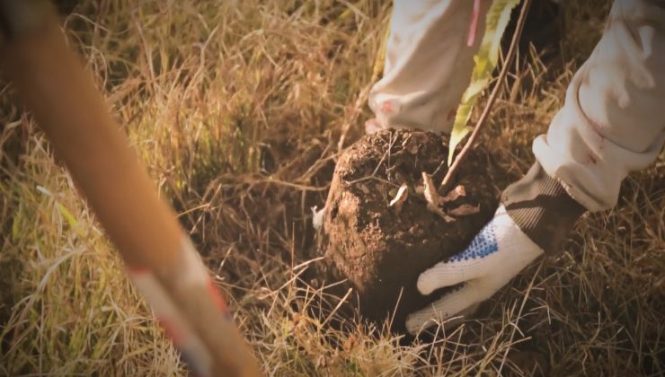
- narrower than 3.7 centimetres, the ribbed cuff at (542, 208)? Answer yes or no.
- no
- What is the Euclidean distance between the ribbed cuff at (542, 208) and the white glove at (474, 271)? Reply in plain English.
- Around 10.2 centimetres.
- What's the minimum gripper opening that fits around the clump of dirt at (396, 230)? Reply in plain English.
- Something like 16.3 centimetres.
